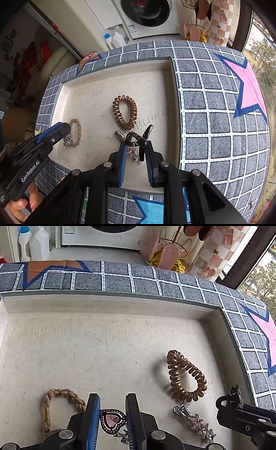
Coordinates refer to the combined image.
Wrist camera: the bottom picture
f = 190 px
- Under 39 centimetres from the camera, the tray seen at x=111, y=297? Reply YES or NO.
- YES.
- Give me the range from the camera to the spot at pixel x=49, y=266.
- 24.7 centimetres.
- Say which is nearer to the lens: the star clip seen at x=196, y=424 or the spot at pixel x=59, y=313.
- The star clip seen at x=196, y=424.
- Of the spot at pixel x=0, y=386 and the spot at pixel x=58, y=440, which sits deeper in the scene?
- The spot at pixel x=0, y=386.
- Give me the range from the camera to the spot at pixel x=95, y=232.
- 110.6 centimetres.
- Between the tray seen at x=111, y=297 and the spot at pixel x=95, y=232, what's the distance?
- 115.1 centimetres.
- Between the spot at pixel x=59, y=313 and the star clip seen at x=196, y=424, how far is it?
- 19.9 centimetres.
- What's the range from the camera to the spot at pixel x=119, y=260?
- 123.9 centimetres.
